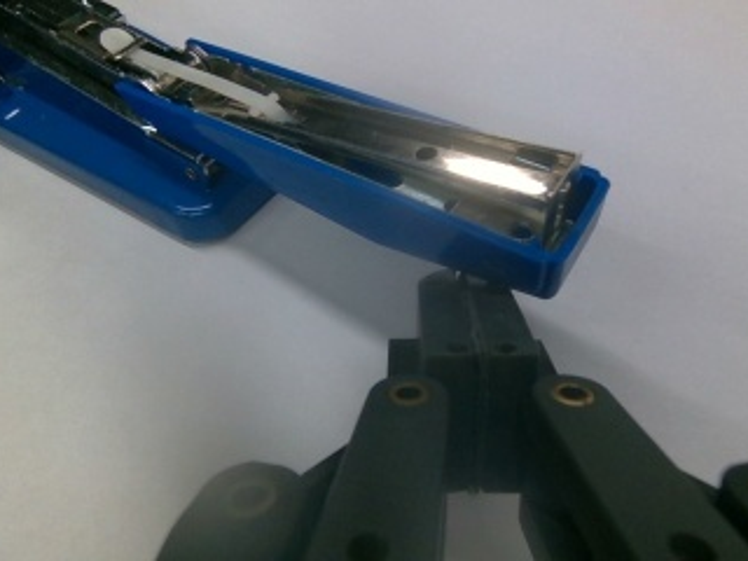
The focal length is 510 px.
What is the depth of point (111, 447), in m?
0.105
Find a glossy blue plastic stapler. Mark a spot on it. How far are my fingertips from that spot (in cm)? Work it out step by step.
Where the fingertips would meet: at (453, 309), depth ≈ 11.2 cm
Glossy blue plastic stapler: at (188, 129), depth ≈ 12.0 cm
Forward = object depth − fingertip depth = 12.0 − 11.2 = 0.8 cm
Right of the fingertips ≈ -6.2 cm
Down from the fingertips ≈ -4.2 cm
Total distance = √(forward² + right² + down²) = √(0.8² + (-6.2)² + (-4.2)²) = 7.5 cm
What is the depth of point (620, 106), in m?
0.171
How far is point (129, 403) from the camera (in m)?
0.110
